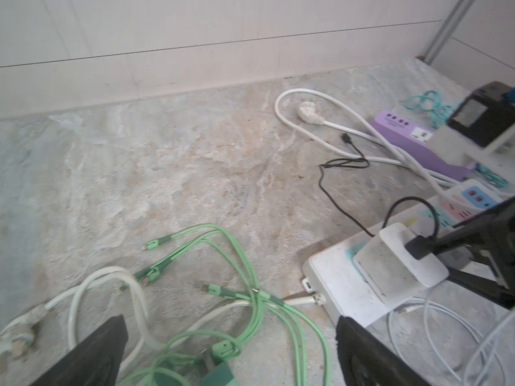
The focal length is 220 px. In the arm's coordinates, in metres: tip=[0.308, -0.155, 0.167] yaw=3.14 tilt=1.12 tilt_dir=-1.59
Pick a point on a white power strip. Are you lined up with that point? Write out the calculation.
White power strip: at (334, 276)
Spot straight below the gripper: (223, 359)
Gap right in the picture ≈ 0.120 m
Gap up in the picture ≈ 0.068 m
Picture right, in the arm's axes = (cos(yaw), sin(yaw)) = (cos(3.14), sin(3.14)) = (-1.000, 0.002)
Picture up, in the arm's axes = (-sin(yaw), cos(yaw)) = (-0.002, -1.000)
Move = gap right · picture right + gap up · picture up = 0.120 · (-1.000, 0.002) + 0.068 · (-0.002, -1.000) = (-0.120, -0.068) m
New position = tip + move = (0.308, -0.155) + (-0.120, -0.068) = (0.188, -0.223) m
Length of the move = √((-0.120)² + (-0.068)²) = 0.138 m
Lined up (within 0.02 m)? 0.138 ≥ 0.02, so no
